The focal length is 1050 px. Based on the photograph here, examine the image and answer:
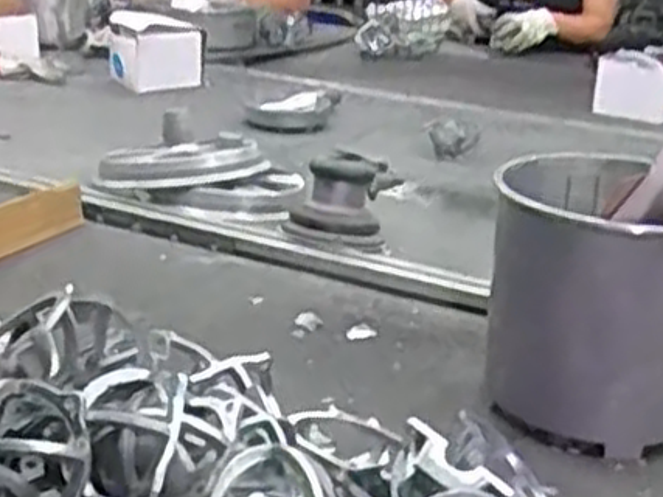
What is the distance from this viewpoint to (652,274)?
0.712 m

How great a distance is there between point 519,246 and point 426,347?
0.189 m

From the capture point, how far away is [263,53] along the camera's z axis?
222.3 cm

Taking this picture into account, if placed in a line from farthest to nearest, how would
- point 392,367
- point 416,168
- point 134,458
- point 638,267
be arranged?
1. point 416,168
2. point 392,367
3. point 638,267
4. point 134,458

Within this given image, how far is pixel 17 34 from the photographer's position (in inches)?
73.91

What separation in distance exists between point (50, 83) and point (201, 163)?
782 mm

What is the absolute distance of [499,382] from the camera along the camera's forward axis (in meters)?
0.801

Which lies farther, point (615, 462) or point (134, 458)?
point (615, 462)

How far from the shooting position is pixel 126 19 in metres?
1.838

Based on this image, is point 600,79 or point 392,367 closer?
point 392,367

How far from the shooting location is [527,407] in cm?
77.1

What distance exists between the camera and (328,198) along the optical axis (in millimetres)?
1108

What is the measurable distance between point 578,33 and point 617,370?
1.827 metres

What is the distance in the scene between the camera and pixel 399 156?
1.579m

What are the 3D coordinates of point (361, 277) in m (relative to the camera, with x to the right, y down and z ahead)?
(0.030, 0.029, 1.061)

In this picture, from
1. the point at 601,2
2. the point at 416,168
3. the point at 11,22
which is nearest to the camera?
the point at 416,168

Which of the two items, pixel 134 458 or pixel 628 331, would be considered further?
pixel 628 331

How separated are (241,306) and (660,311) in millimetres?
393

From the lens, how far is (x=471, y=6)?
2.642 meters

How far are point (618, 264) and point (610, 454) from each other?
0.144 metres

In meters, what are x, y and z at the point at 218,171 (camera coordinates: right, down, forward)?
(-0.131, -0.089, 1.212)

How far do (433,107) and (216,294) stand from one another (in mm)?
866

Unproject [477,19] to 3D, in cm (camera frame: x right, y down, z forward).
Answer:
(36.6, -57.6, 266.2)
